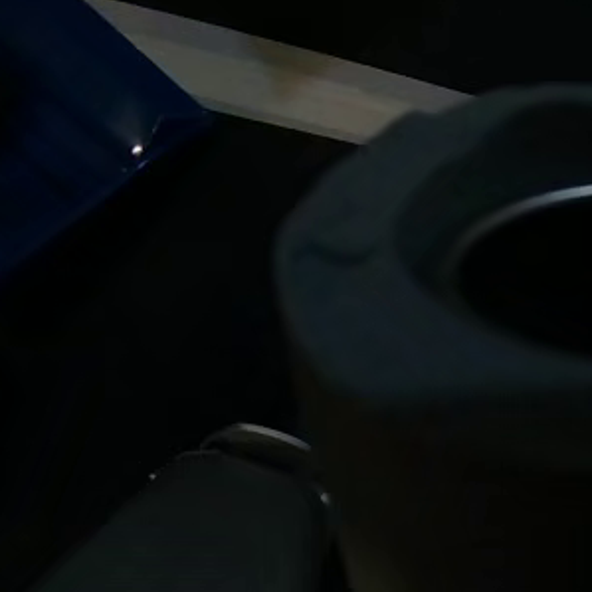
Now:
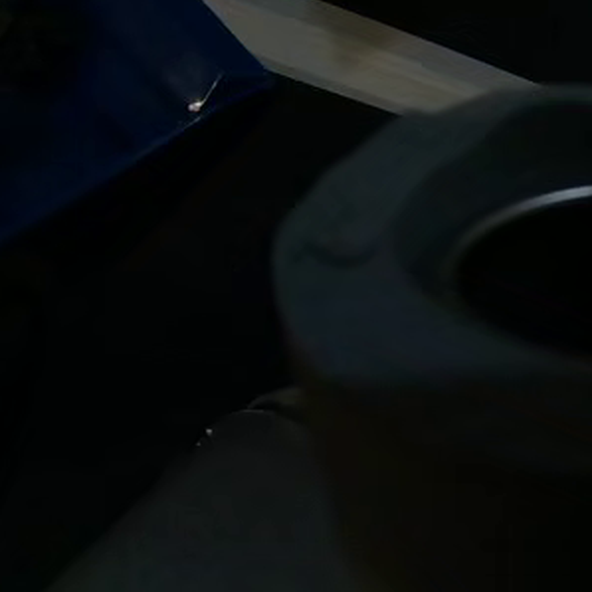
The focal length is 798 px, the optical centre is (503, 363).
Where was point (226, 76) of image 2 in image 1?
[166, 118]
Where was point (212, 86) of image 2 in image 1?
[153, 129]
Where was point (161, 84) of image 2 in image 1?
[102, 132]
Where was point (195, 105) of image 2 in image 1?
[137, 151]
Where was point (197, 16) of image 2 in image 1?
[130, 63]
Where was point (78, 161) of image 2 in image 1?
[26, 217]
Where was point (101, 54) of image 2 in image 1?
[39, 109]
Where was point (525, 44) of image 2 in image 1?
[459, 59]
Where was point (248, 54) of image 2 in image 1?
[185, 95]
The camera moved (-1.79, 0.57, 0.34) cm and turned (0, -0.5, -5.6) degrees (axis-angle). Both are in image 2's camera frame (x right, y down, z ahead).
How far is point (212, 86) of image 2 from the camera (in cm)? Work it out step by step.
In image 1: (153, 129)
Lens distortion: too large to triangulate
Depth ≈ 45.0 cm
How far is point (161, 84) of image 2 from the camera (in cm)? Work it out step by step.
In image 1: (102, 132)
Lens distortion: too large to triangulate
Depth ≈ 45.2 cm
